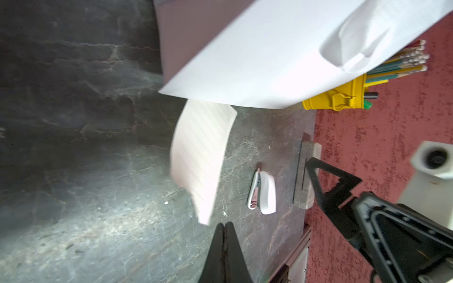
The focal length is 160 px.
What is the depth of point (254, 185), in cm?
26.2
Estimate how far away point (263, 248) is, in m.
0.322
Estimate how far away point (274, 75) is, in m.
0.123
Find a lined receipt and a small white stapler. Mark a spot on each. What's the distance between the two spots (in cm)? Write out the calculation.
Lined receipt: at (206, 119), depth ≈ 17.8 cm
Small white stapler: at (263, 183), depth ≈ 25.2 cm
Gap across the image ≈ 11.8 cm
Depth gap = 25.2 − 17.8 = 7.4 cm
Straight-line distance = √(gap across the image² + depth gap²) = √(11.8² + 7.4²) = 13.9 cm
